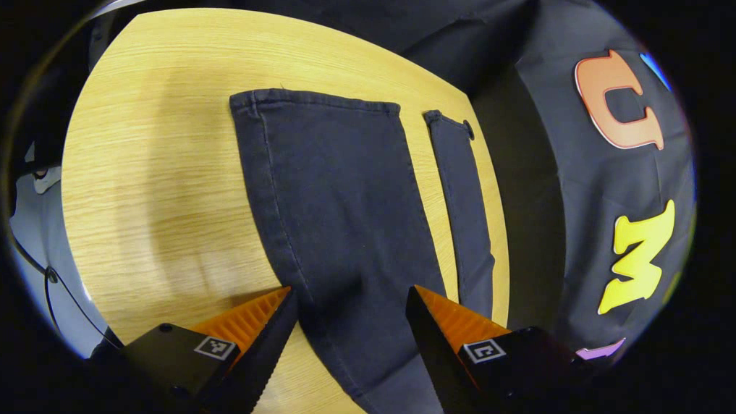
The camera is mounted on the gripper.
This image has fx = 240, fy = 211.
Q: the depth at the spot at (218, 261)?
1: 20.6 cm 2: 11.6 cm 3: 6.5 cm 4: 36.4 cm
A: 2
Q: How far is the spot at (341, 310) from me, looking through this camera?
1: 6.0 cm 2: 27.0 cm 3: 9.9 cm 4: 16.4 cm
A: 4
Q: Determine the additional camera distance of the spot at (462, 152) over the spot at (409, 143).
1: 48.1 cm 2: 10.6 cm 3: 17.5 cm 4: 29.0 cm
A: 2
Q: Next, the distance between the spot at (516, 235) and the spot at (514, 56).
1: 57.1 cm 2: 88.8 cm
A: 1
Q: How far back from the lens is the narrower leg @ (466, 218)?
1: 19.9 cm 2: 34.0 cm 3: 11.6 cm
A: 2
